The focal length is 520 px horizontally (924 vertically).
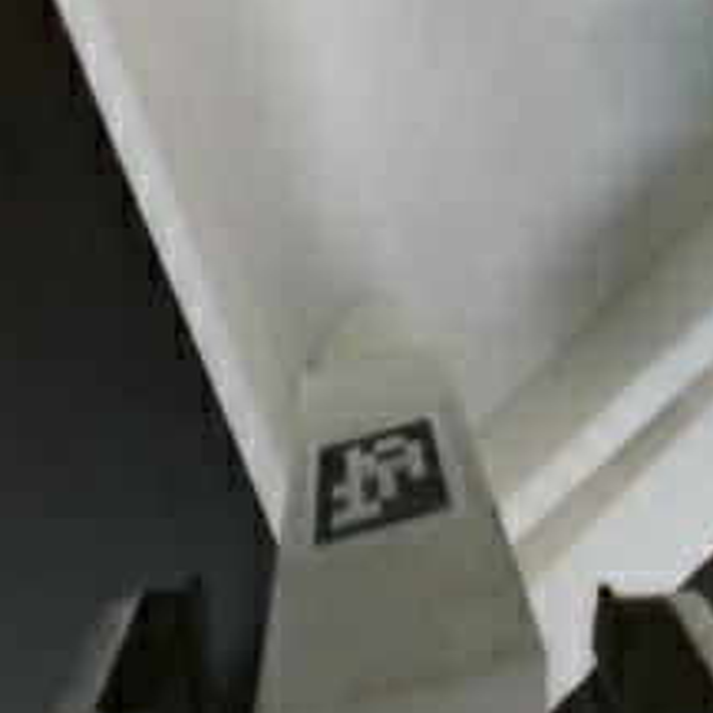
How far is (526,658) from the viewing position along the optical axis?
0.185ft

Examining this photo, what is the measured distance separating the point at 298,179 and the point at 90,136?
5.2 centimetres

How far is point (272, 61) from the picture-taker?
129 mm

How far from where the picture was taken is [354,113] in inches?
5.18

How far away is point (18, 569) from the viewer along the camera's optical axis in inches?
6.05

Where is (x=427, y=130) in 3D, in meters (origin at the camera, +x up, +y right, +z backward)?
(0.032, 0.018, -0.133)

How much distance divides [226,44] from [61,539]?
93 mm

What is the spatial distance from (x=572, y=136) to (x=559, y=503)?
53mm

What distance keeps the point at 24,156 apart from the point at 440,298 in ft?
0.357

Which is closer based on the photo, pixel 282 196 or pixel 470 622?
pixel 470 622

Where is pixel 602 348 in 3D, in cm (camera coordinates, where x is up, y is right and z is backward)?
(0.1, 6.2, -13.1)

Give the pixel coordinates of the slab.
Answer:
[552, 189]

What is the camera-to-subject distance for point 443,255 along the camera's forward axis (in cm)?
13.8

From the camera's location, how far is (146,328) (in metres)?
0.141

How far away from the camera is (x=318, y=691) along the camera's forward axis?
61 millimetres

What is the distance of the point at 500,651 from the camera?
5.8 cm

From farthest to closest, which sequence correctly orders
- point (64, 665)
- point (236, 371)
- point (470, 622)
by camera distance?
point (64, 665) → point (236, 371) → point (470, 622)

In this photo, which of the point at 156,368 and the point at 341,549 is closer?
the point at 341,549
